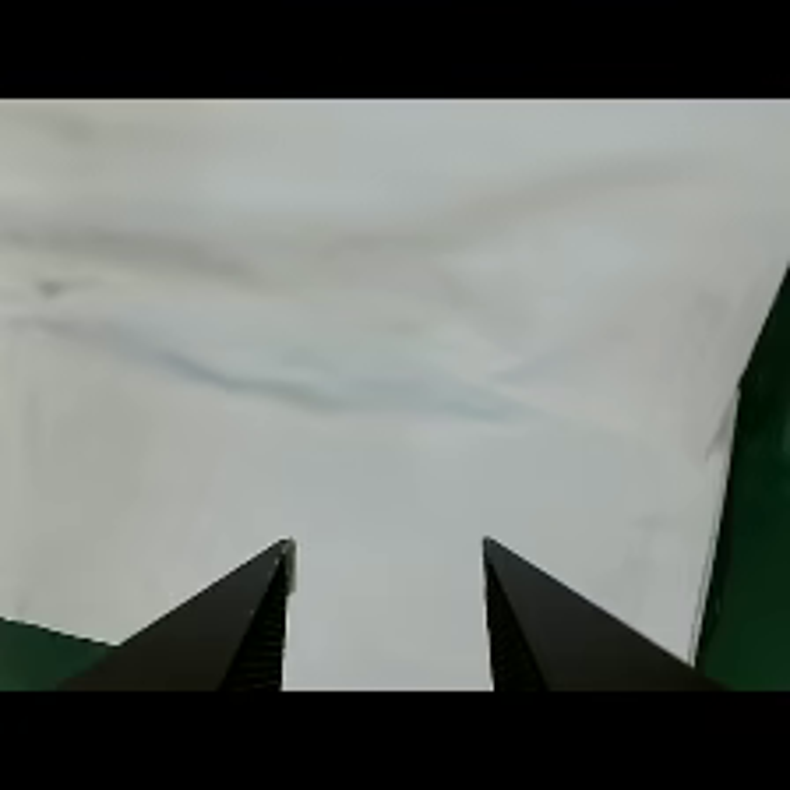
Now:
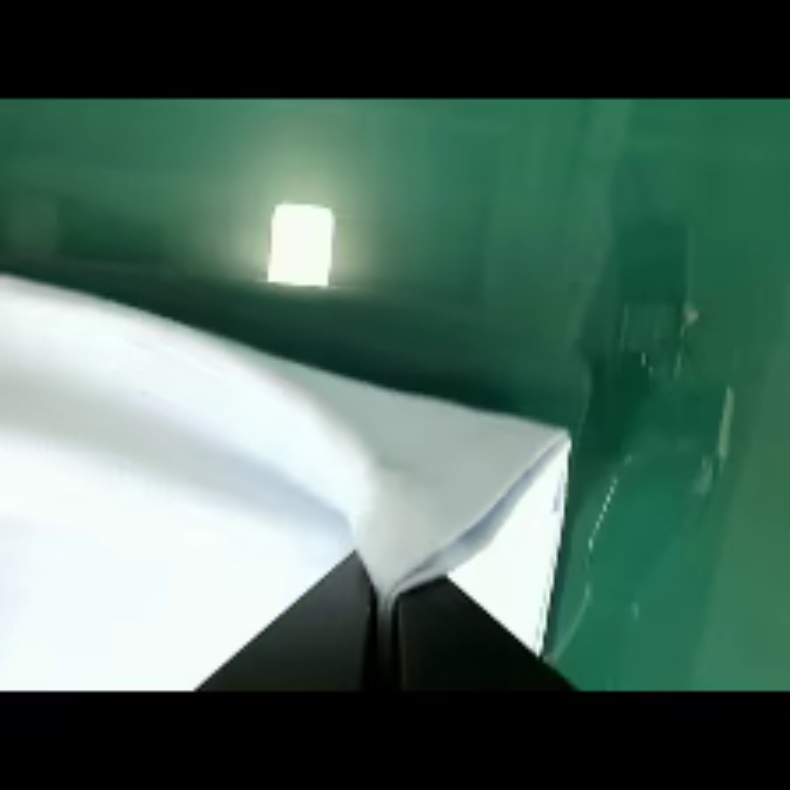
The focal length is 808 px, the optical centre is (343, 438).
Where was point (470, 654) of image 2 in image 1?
on the gripper
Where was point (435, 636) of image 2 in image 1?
on the gripper
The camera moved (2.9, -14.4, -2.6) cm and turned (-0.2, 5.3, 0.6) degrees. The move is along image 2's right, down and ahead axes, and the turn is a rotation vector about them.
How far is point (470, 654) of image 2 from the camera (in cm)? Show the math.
Match in image 1: it moves with the camera, so can't triangulate
Estimated depth ≈ 11.3 cm
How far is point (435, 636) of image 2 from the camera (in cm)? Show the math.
Match in image 1: it moves with the camera, so can't triangulate
Estimated depth ≈ 12.0 cm
